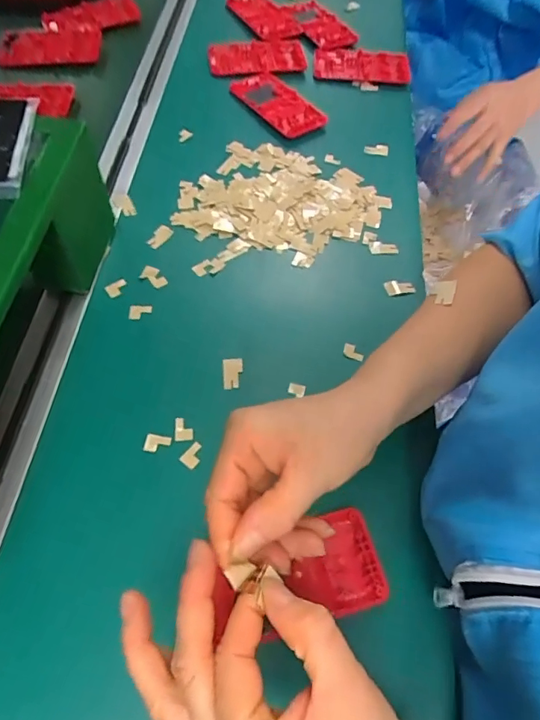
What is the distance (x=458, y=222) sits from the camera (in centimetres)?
76.8

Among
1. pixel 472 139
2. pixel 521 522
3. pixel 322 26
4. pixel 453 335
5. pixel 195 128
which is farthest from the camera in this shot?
pixel 322 26

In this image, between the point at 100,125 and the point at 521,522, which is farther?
the point at 100,125

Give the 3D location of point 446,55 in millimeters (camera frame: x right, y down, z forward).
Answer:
(296, -509, 799)

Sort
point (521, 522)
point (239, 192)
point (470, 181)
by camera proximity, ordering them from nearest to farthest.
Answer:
point (521, 522) < point (239, 192) < point (470, 181)

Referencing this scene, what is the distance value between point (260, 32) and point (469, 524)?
69.6 centimetres

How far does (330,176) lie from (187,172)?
0.16m

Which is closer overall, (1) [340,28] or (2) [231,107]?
(2) [231,107]

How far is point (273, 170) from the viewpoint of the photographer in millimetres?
516

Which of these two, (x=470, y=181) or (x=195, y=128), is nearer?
(x=195, y=128)

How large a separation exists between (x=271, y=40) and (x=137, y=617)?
0.69m

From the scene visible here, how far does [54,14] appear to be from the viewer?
0.65 m

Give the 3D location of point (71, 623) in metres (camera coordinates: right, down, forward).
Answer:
(-0.137, 0.181, 0.329)

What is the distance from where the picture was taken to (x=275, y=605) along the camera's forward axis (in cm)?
19.8

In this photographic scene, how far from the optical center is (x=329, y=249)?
466mm

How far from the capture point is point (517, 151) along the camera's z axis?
733 mm

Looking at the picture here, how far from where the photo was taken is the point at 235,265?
452 mm

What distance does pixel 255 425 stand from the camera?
0.23 meters

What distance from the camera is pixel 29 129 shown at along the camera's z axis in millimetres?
362

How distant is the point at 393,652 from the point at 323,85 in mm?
625

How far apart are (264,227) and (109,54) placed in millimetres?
379

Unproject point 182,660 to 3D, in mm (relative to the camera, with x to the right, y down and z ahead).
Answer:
(-35, 119, 189)
